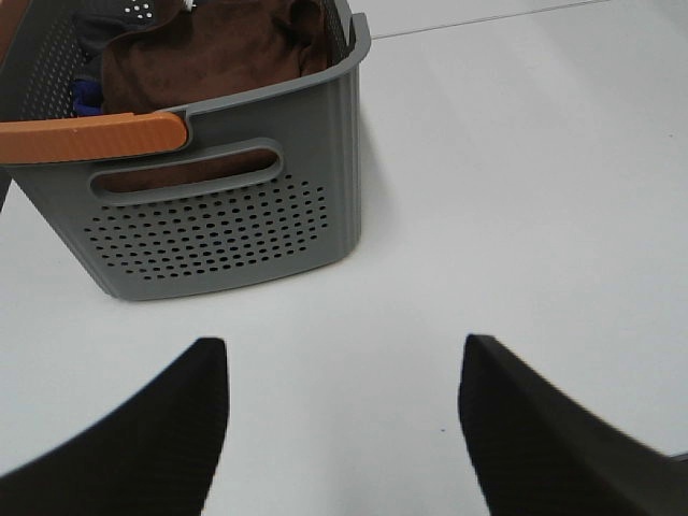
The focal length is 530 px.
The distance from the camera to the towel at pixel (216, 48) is 20.6 inches.
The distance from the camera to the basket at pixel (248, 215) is 15.1 inches.
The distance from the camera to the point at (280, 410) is 15.2 inches.
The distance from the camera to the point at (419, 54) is 26.9 inches.
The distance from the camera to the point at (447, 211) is 19.8 inches.
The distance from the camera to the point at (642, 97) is 23.5 inches.
